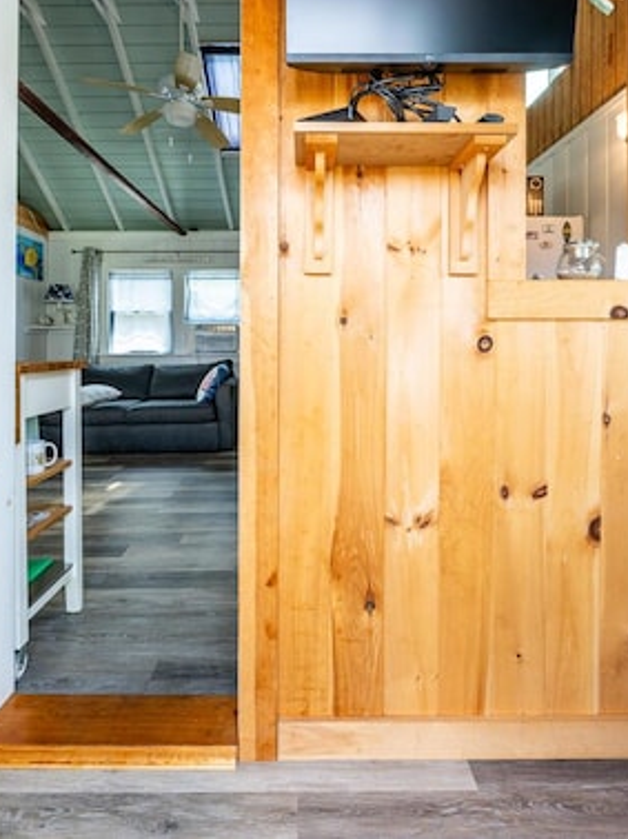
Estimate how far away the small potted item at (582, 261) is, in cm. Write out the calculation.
Edges: (558, 259), (604, 259)
Actual size: about 12.8 cm
Apparent size = 604 - 558 = 46 px
Focal length: about 690 px
Depth = focal length * actual size / apparent size = 690 * 12.8 / 46 = 192.0 cm
